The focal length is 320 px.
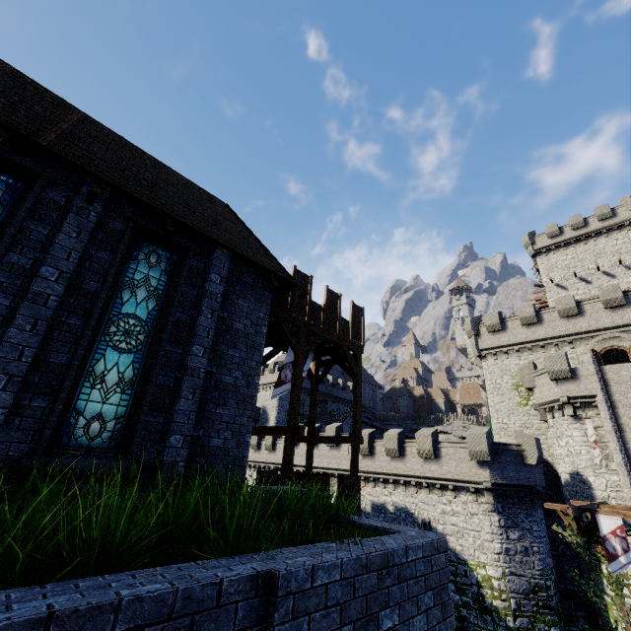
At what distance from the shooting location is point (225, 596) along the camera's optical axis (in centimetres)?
255

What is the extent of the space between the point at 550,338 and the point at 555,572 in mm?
17370

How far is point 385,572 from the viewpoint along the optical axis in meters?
3.78

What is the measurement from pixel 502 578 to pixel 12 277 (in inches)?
1092

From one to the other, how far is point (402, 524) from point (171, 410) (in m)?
25.0

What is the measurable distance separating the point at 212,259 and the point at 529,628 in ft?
88.7

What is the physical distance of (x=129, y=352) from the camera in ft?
21.9

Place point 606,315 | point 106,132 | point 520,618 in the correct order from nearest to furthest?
point 106,132 → point 520,618 → point 606,315

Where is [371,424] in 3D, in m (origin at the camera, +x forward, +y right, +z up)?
(63.34, 11.18, -21.87)

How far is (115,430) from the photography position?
6156 millimetres

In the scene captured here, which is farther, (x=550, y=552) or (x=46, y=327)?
(x=550, y=552)

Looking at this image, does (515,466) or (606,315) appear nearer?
(515,466)

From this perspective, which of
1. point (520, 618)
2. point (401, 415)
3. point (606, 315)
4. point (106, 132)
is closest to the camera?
point (106, 132)

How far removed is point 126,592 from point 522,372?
31.7 m

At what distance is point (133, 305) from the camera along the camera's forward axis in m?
6.97

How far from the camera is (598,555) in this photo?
17.3 m

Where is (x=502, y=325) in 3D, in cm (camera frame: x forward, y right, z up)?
(3130, 1853, -103)

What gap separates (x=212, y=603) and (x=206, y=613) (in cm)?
6

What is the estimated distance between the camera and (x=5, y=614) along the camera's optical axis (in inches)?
70.6

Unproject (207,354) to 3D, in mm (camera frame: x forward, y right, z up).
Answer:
(7414, -2537, -915)

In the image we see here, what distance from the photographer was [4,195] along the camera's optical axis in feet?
19.2

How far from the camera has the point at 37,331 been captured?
5348mm

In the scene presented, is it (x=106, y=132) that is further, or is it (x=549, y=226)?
(x=549, y=226)
